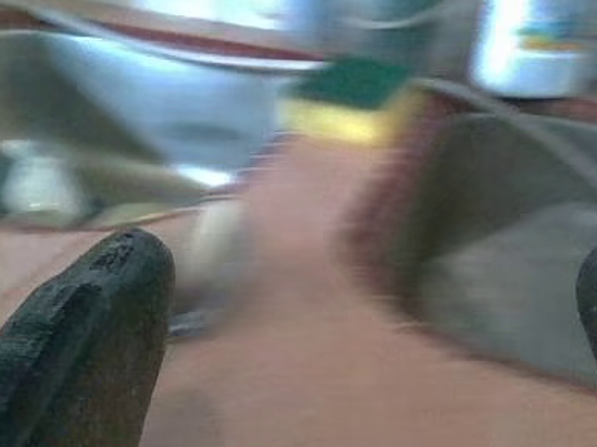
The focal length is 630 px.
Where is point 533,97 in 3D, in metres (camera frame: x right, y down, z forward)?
(0.181, -0.097, 0.473)

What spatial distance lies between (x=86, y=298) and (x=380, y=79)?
36.4cm

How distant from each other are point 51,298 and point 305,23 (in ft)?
1.651

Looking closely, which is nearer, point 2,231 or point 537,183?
point 2,231

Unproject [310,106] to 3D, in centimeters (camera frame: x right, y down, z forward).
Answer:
(0.8, -7.3, 39.0)

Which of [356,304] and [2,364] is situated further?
[356,304]

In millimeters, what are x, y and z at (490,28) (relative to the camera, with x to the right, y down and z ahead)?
(144, -147, 463)

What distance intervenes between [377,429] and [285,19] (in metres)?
0.440

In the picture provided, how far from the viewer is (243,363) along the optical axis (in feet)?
0.691

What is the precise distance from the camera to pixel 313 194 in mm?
321

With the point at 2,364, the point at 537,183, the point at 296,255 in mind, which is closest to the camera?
the point at 2,364

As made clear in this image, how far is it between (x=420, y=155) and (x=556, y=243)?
0.120 metres

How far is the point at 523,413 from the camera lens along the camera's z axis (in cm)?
19.5

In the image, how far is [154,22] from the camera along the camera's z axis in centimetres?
62.8

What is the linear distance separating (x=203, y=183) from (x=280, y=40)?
15.7cm

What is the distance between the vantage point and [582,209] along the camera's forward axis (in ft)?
1.412

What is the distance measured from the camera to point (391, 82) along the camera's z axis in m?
0.410

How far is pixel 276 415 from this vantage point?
0.628 ft

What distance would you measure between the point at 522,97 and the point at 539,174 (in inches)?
2.40

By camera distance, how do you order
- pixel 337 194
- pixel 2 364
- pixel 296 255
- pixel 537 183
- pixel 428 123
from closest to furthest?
pixel 2 364
pixel 296 255
pixel 337 194
pixel 428 123
pixel 537 183

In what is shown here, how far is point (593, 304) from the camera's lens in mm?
95

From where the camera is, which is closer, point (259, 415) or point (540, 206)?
point (259, 415)

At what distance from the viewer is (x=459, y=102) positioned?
472mm
